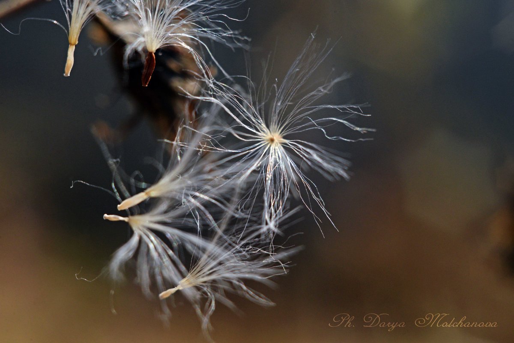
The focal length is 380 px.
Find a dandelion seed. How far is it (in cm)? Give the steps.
Pixel: (282, 132)
Edge pixels: (280, 215), (312, 35)
Span in the image = √((312 − 280)² + (215 − 35)²) = 183 px
Real span ≈ 1.5 cm
Distance from the camera = focal length × real span / span in the image = 380 × 1.5 / 183 = 3.1 cm
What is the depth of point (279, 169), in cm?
3.1
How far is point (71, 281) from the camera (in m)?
0.030
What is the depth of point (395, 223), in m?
0.033
